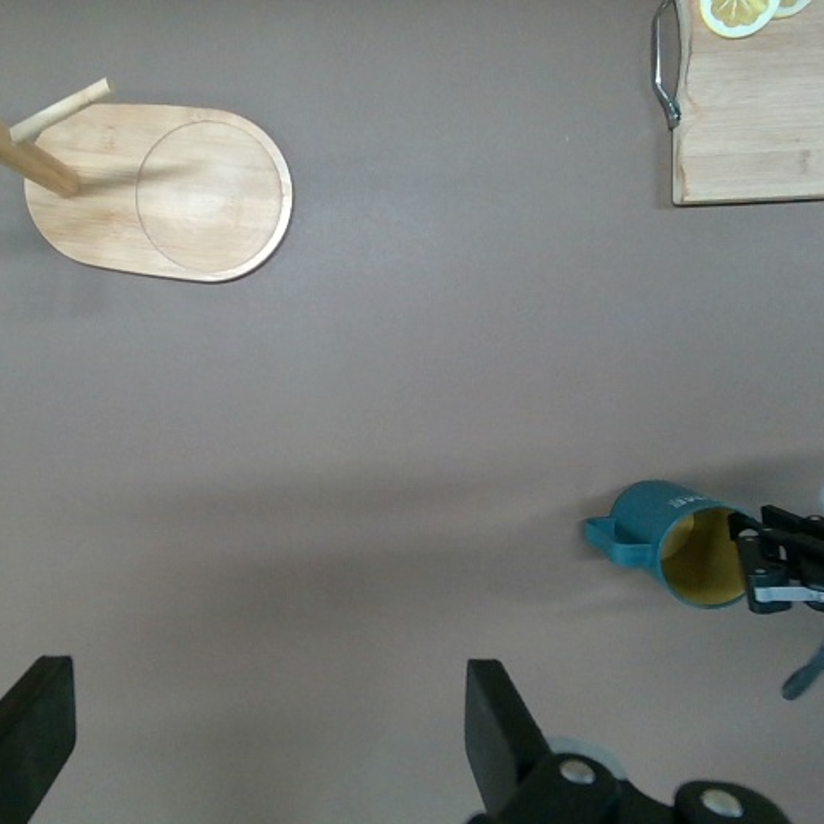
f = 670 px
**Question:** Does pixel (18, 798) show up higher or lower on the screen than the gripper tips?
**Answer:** Lower.

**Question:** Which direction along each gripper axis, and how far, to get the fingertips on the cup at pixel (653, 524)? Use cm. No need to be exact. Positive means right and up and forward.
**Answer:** +27, -5, +34

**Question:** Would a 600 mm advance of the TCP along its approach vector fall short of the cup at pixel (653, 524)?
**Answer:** No.

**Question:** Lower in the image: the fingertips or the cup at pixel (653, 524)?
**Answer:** The fingertips.

